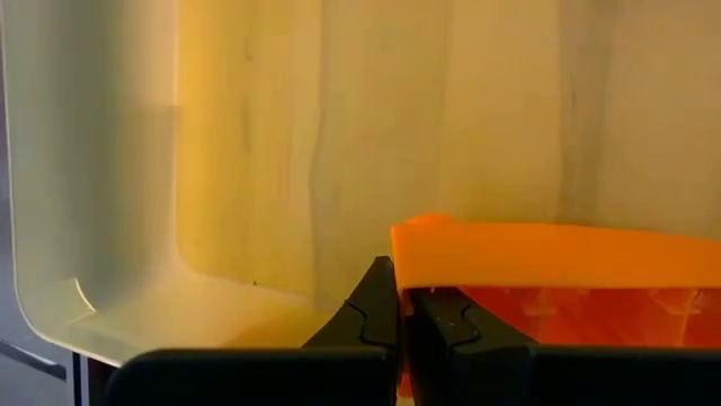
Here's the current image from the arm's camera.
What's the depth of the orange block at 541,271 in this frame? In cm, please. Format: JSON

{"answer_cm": 9.0}

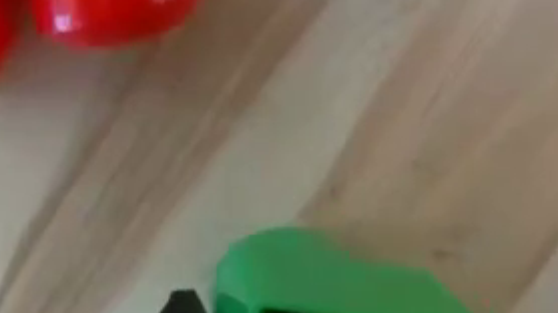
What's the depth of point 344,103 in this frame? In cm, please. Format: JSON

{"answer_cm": 11.9}

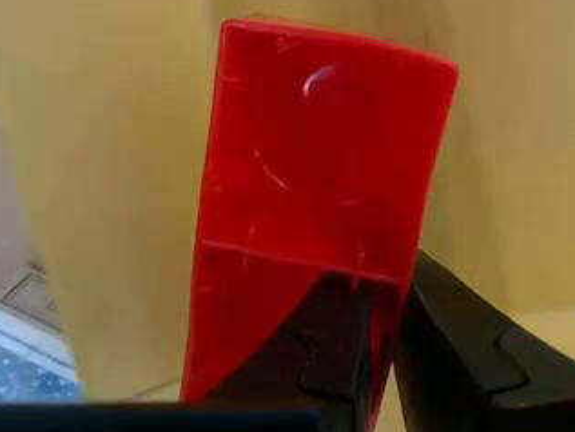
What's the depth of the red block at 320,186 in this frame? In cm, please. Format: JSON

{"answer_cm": 8.6}

